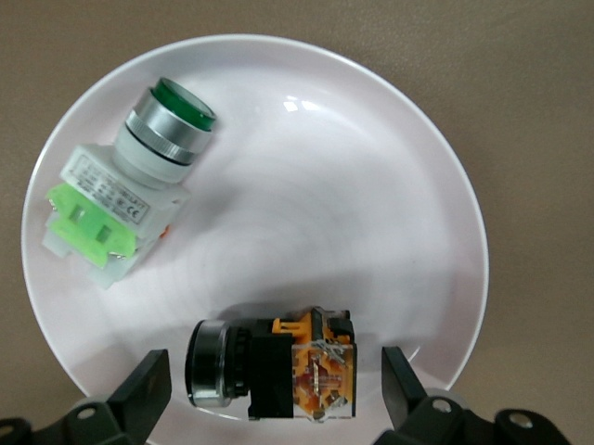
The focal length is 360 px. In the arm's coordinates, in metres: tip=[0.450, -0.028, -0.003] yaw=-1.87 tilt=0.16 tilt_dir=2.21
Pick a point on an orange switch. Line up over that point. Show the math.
Orange switch: at (270, 372)
Spot straight below the gripper: (275, 354)
Gap right in the image ≈ 0.002 m
Gap up in the image ≈ 0.008 m (measured in the arm's xy plane; from this camera angle, the point appears below the landing spot)
Image right, in the arm's axes = (cos(yaw), sin(yaw)) = (cos(-1.87), sin(-1.87)) = (-0.295, -0.956)
Image up, in the arm's axes = (-sin(yaw), cos(yaw)) = (0.956, -0.295)
Move = gap right * image right + gap up * image up = 0.002 * (-0.295, -0.956) + 0.008 * (0.956, -0.295) = (0.007, -0.004) m
Goal = tip + move = (0.450, -0.028) + (0.007, -0.004) = (0.457, -0.032) m
Length of the move = sqrt(0.007^2 + (-0.004)^2) = 0.008 m
Lined up before the move (within 0.02 m)? 0.008 < 0.02, so yes
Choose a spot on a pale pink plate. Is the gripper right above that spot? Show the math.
Pale pink plate: at (325, 186)
Spot straight below the gripper: (275, 354)
Gap right in the image ≈ 0.022 m
Gap up in the image ≈ 0.077 m
Image right, in the arm's axes = (cos(yaw), sin(yaw)) = (cos(-1.87), sin(-1.87)) = (-0.295, -0.956)
Image up, in the arm's axes = (-sin(yaw), cos(yaw)) = (0.956, -0.295)
Move = gap right * image right + gap up * image up = 0.022 * (-0.295, -0.956) + 0.077 * (0.956, -0.295) = (0.067, -0.044) m
Goal = tip + move = (0.450, -0.028) + (0.067, -0.044) = (0.517, -0.072) m
Length of the move = sqrt(0.067^2 + (-0.044)^2) = 0.080 m
Lined up (within 0.02 m)? 0.080 >= 0.02, so no
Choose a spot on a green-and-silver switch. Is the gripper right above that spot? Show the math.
Green-and-silver switch: at (130, 199)
Spot straight below the gripper: (275, 354)
Gap right in the image ≈ -0.044 m
Gap up in the image ≈ 0.076 m
Image right, in the arm's axes = (cos(yaw), sin(yaw)) = (cos(-1.87), sin(-1.87)) = (-0.295, -0.956)
Image up, in the arm's axes = (-sin(yaw), cos(yaw)) = (0.956, -0.295)
Move = gap right * image right + gap up * image up = -0.044 * (-0.295, -0.956) + 0.076 * (0.956, -0.295) = (0.086, 0.020) m
Goal = tip + move = (0.450, -0.028) + (0.086, 0.020) = (0.536, -0.008) m
Length of the move = sqrt(0.086^2 + 0.020^2) = 0.088 m
Lined up (within 0.02 m)? 0.088 >= 0.02, so no
